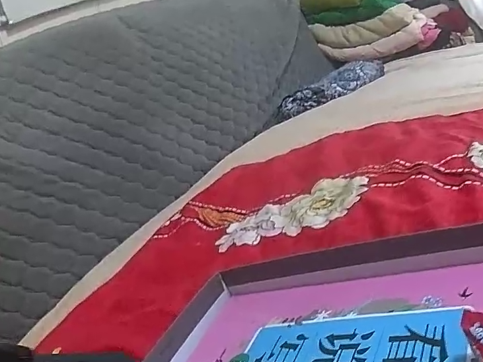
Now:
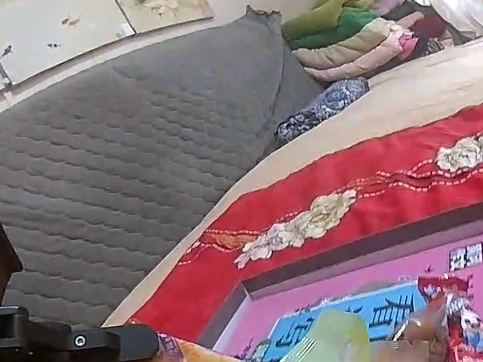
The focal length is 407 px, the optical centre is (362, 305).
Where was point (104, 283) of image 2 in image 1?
[70, 249]
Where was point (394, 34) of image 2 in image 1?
[416, 21]
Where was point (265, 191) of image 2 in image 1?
[260, 165]
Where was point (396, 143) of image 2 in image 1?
[419, 130]
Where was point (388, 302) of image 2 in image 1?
[410, 332]
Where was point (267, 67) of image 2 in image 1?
[280, 37]
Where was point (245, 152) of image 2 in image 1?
[244, 123]
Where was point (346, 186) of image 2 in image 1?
[356, 171]
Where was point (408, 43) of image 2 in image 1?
[430, 33]
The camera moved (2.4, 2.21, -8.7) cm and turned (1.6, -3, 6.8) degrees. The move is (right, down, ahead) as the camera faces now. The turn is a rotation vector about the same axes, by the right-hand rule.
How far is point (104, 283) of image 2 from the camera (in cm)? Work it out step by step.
In image 1: (70, 249)
Lens distortion: too large to triangulate
Estimated depth ≈ 74.6 cm
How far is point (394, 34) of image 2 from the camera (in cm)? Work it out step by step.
In image 1: (416, 21)
Lens distortion: too large to triangulate
Estimated depth ≈ 160.0 cm
